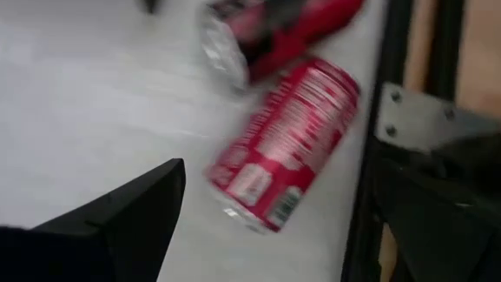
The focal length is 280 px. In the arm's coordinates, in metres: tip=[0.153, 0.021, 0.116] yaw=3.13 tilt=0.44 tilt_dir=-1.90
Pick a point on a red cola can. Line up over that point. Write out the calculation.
Red cola can: at (261, 174)
Where the gripper would land: (256, 161)
Offset right in the picture ≈ 0.003 m
Offset up in the picture ≈ -0.007 m
Picture right, in the arm's axes = (cos(yaw), sin(yaw)) = (cos(3.13), sin(3.13)) = (-1.000, 0.012)
Picture up, in the arm's axes = (-sin(yaw), cos(yaw)) = (-0.012, -1.000)
Move = offset right × picture right + offset up × picture up = 0.003 × (-1.000, 0.012) + (-0.007) × (-0.012, -1.000) = (-0.003, 0.007) m
Target = tip + move = (0.153, 0.021) + (-0.003, 0.007) = (0.150, 0.028) m
Distance to move = √((-0.003)² + 0.007²) = 0.008 m
Lined up to begin with (within 0.02 m)? 0.008 < 0.02, so yes
